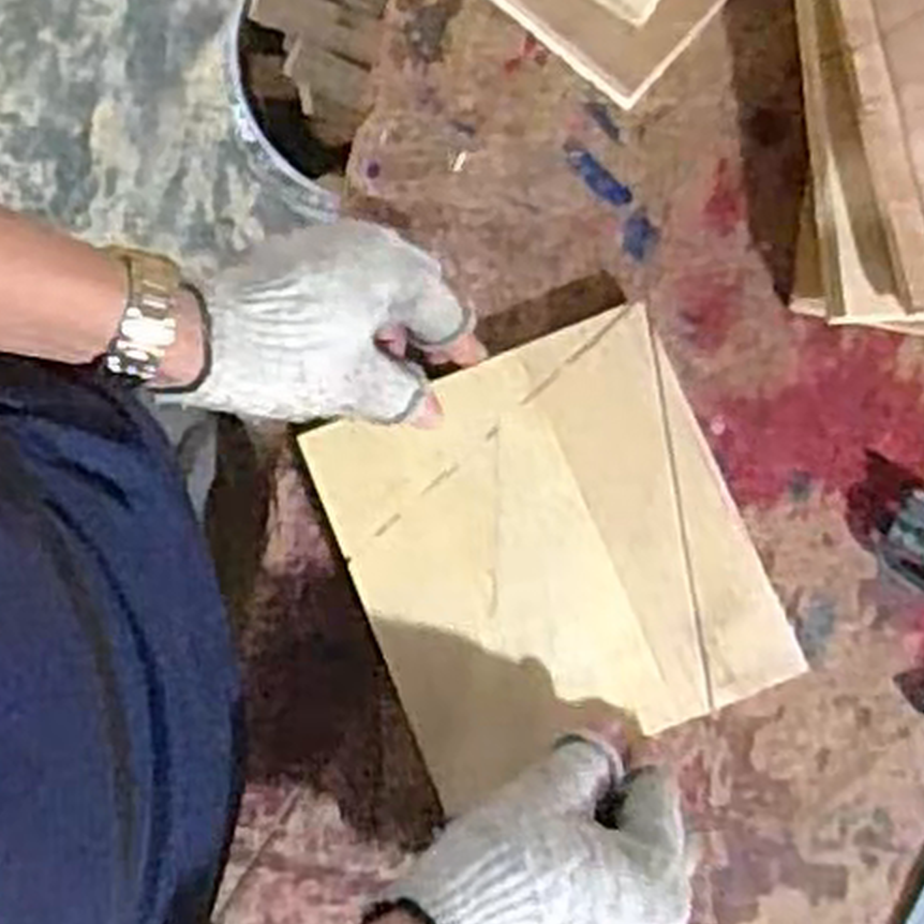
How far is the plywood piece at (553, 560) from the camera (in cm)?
57.5
